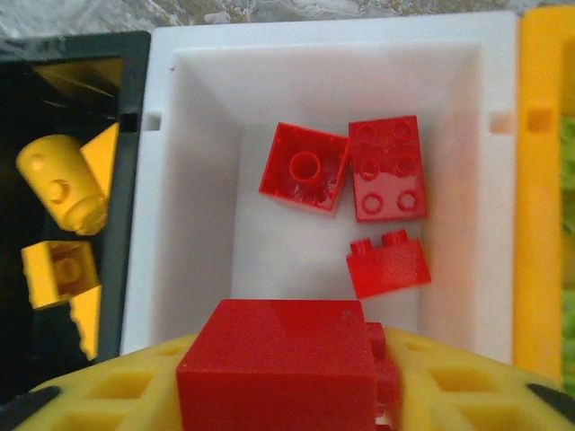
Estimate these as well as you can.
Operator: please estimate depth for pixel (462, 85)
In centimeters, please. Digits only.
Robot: 12.0
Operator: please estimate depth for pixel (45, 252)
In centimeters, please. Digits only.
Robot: 17.6
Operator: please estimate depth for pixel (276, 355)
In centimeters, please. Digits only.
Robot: 6.8
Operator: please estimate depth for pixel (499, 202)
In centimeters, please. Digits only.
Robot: 10.1
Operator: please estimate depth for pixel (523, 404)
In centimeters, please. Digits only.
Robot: 5.7
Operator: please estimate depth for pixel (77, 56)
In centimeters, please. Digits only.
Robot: 13.0
